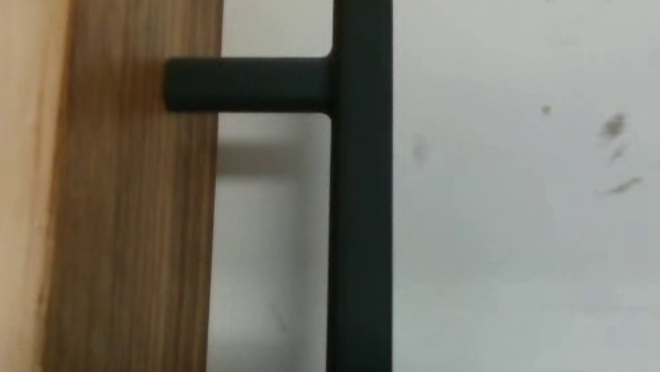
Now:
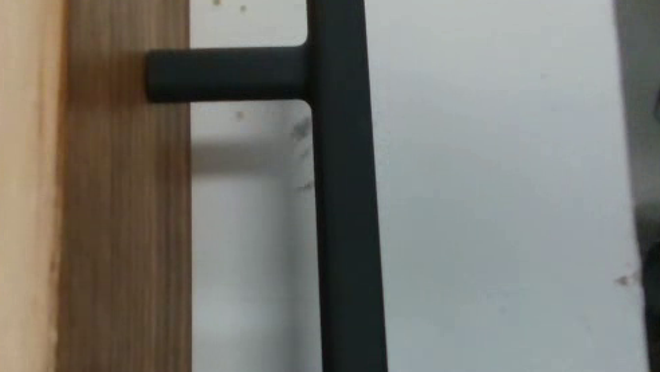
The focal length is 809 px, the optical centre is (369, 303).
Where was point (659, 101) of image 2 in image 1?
out of view
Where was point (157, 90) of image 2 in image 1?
moved
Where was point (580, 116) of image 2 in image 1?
out of view
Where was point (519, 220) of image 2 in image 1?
out of view
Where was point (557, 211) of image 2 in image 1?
out of view
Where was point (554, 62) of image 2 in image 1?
out of view
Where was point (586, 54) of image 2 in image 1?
out of view
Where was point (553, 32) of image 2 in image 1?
out of view
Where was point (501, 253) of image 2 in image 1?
out of view
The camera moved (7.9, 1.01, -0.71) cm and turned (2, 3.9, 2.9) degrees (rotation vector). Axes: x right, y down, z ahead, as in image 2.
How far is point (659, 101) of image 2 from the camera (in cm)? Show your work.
Same point in image 1: out of view, so can't triangulate
Depth by eye: about 88.7 cm
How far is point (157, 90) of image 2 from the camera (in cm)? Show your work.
Same point in image 1: it moved, so can't triangulate
Depth by eye: about 18.7 cm
